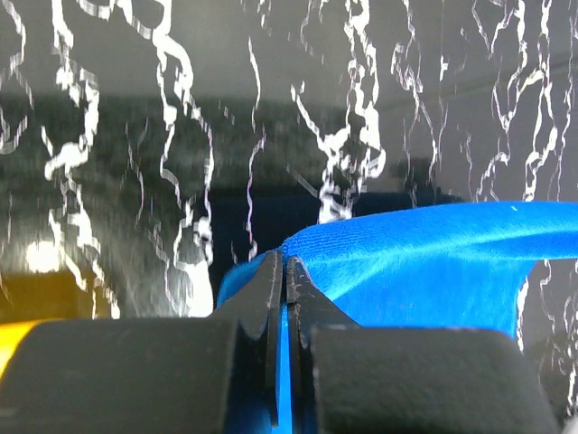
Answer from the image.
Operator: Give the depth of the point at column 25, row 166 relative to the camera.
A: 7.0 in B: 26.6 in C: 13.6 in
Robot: A
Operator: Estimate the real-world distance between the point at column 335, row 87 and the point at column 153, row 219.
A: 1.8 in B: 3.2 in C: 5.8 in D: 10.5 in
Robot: C
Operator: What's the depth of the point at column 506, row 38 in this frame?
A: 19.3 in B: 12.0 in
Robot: B
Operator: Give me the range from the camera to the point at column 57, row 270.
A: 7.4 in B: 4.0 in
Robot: A
